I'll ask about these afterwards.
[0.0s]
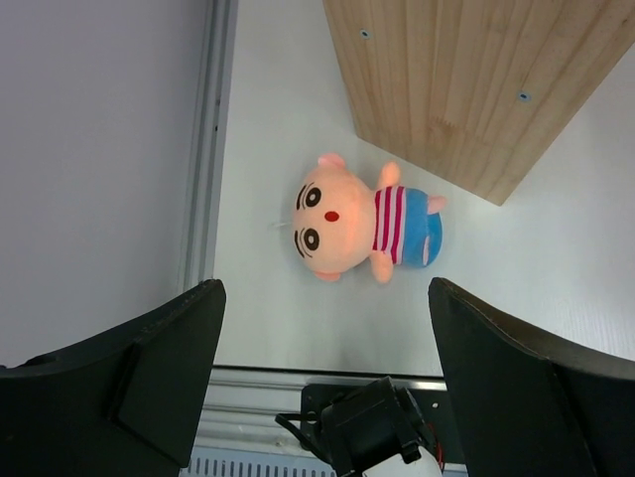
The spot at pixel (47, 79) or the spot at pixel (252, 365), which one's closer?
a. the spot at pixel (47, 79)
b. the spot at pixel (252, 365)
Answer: a. the spot at pixel (47, 79)
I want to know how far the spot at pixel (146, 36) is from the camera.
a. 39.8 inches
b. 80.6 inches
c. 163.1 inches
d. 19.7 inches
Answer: d. 19.7 inches
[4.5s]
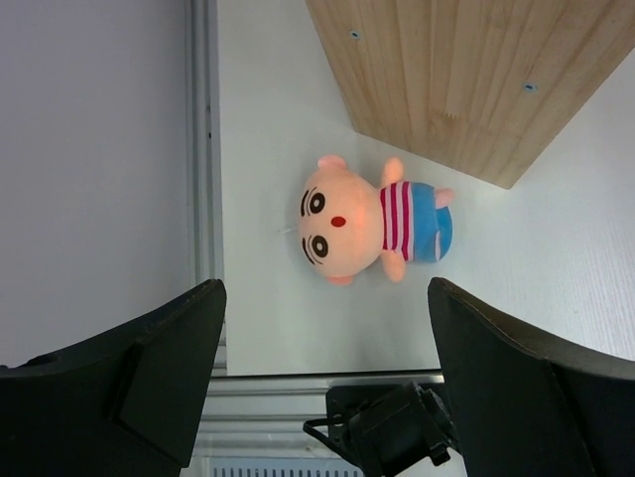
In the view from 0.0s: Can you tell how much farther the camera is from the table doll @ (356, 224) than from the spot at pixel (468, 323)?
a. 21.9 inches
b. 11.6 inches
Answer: b. 11.6 inches
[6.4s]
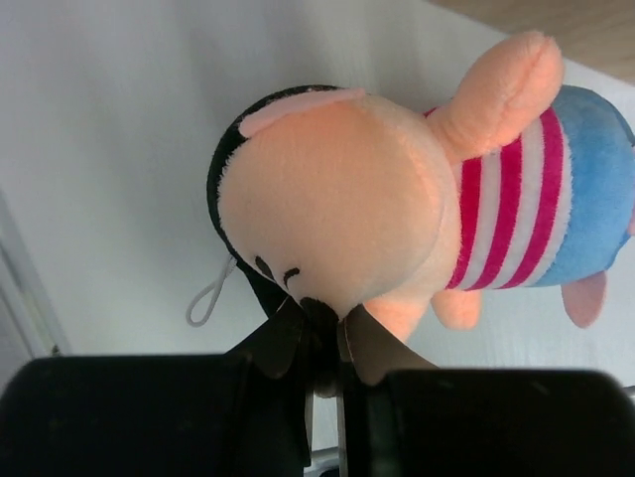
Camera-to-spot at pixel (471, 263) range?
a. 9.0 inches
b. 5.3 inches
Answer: b. 5.3 inches
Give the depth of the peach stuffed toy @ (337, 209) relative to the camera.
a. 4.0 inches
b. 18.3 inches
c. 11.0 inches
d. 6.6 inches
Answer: a. 4.0 inches
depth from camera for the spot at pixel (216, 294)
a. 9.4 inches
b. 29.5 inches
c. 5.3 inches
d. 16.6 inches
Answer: a. 9.4 inches
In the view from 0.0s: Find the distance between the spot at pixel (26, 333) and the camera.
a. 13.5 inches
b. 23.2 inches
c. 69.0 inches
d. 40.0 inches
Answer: a. 13.5 inches
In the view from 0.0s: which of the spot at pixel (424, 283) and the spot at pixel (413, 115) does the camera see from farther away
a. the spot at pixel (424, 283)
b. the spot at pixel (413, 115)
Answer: a. the spot at pixel (424, 283)
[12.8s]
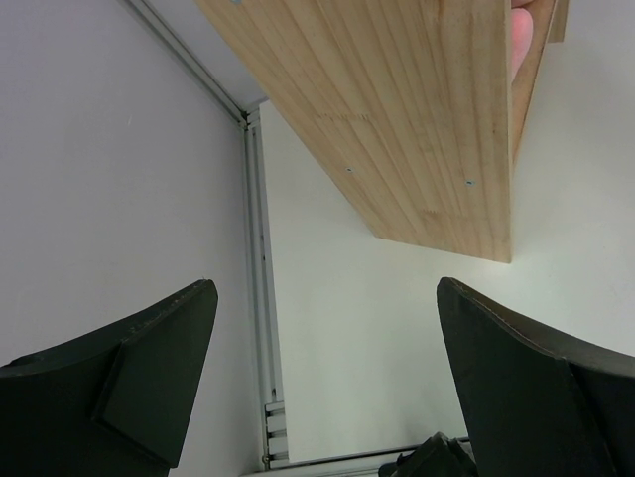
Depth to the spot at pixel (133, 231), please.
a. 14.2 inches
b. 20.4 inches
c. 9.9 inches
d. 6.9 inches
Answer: b. 20.4 inches
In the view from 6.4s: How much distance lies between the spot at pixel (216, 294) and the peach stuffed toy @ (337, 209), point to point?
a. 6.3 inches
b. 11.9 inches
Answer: a. 6.3 inches
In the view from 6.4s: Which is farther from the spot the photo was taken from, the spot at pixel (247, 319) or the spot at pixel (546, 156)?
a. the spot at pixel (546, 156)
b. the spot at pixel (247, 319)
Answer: b. the spot at pixel (247, 319)
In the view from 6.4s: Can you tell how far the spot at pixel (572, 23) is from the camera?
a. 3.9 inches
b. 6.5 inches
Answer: b. 6.5 inches
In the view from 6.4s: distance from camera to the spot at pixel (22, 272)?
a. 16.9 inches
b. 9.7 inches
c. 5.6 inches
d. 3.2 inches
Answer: b. 9.7 inches
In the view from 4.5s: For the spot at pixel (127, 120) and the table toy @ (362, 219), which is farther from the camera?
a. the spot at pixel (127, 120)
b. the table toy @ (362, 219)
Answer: a. the spot at pixel (127, 120)
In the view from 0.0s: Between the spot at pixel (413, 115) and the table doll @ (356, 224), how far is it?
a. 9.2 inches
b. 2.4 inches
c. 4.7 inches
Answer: c. 4.7 inches
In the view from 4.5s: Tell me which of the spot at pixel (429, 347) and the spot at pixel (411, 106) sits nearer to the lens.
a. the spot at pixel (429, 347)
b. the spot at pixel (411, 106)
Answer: b. the spot at pixel (411, 106)
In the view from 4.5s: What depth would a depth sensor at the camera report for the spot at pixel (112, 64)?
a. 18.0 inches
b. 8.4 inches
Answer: a. 18.0 inches
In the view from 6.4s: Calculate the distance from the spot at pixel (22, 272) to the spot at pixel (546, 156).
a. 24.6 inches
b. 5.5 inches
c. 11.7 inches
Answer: c. 11.7 inches
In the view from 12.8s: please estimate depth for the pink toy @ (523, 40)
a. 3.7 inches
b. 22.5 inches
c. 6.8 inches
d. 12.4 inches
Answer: d. 12.4 inches
